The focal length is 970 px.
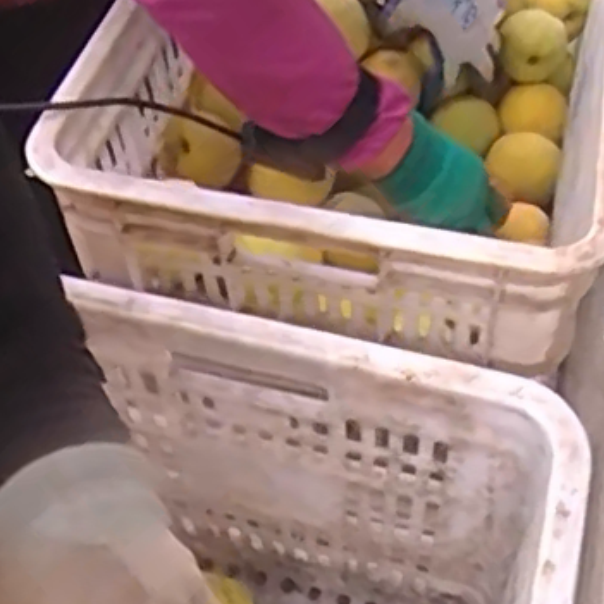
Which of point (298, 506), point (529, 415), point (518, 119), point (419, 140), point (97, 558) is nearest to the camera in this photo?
point (97, 558)

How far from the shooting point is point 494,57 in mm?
857

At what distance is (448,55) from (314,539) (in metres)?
0.43

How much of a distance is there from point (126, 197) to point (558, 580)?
12.41 inches

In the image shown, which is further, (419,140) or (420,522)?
(419,140)

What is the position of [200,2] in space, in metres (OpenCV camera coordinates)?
(-0.062, -0.182, 0.580)

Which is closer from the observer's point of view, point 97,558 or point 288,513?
point 97,558

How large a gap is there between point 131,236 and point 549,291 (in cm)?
25.9

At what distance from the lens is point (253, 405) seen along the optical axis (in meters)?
0.55

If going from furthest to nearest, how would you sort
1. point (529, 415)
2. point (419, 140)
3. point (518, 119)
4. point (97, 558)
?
point (518, 119) → point (419, 140) → point (529, 415) → point (97, 558)

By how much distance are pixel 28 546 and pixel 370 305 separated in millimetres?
340

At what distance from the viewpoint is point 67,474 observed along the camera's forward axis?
320 millimetres

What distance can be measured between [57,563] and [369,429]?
26.2cm

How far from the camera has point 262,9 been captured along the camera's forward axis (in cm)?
59.3

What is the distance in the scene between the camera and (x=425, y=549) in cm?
63.6

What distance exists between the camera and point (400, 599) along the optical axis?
686 millimetres

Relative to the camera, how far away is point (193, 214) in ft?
1.89

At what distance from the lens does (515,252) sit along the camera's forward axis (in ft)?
1.74

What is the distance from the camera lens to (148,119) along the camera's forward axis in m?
0.72

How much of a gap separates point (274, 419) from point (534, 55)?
49.2cm

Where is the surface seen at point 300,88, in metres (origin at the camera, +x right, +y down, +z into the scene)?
(-0.001, -0.141, 0.634)

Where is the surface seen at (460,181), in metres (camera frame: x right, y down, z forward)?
(0.119, -0.091, 0.721)

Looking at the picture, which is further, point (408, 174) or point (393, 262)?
point (408, 174)
